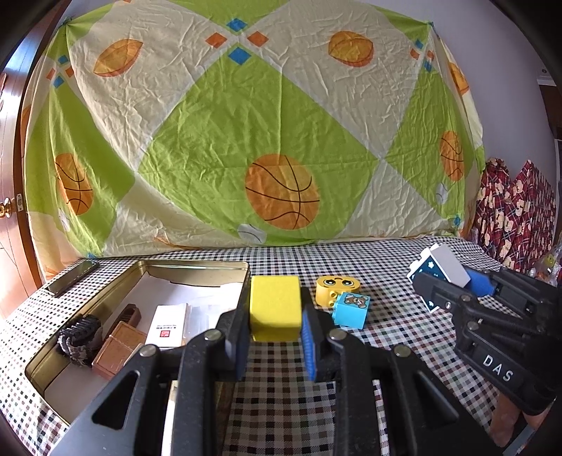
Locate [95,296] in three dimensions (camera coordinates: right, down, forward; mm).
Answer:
(-232, 74, 198)

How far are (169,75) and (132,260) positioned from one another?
0.424 m

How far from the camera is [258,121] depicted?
1.224 feet

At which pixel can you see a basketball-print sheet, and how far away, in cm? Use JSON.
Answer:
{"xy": [281, 147], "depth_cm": 39.7}

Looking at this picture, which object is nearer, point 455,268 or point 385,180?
point 455,268

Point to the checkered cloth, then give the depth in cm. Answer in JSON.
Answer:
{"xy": [396, 326], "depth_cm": 22.7}

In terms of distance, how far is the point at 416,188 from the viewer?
470mm

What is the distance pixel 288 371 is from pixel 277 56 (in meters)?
0.537

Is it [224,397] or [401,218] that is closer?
[224,397]

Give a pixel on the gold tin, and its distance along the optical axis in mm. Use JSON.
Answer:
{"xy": [197, 272], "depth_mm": 319}

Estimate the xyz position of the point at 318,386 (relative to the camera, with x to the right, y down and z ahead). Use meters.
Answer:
(0.040, 0.135, 0.162)

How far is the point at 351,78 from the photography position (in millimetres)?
364

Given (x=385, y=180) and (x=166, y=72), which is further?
(x=385, y=180)

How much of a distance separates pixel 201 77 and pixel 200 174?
20.9cm

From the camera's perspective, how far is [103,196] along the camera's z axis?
370mm

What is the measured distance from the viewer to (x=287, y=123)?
0.383m

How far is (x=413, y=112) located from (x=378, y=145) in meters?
0.172

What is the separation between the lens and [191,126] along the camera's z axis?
354 millimetres

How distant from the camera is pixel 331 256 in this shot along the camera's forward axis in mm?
441

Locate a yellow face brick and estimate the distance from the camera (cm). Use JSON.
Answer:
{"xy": [338, 288], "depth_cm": 27.0}

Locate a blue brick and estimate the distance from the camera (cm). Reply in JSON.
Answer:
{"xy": [351, 308], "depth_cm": 23.1}

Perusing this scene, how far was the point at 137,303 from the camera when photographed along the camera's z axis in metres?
0.259

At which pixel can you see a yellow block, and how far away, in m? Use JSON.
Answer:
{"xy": [275, 306], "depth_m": 0.097}
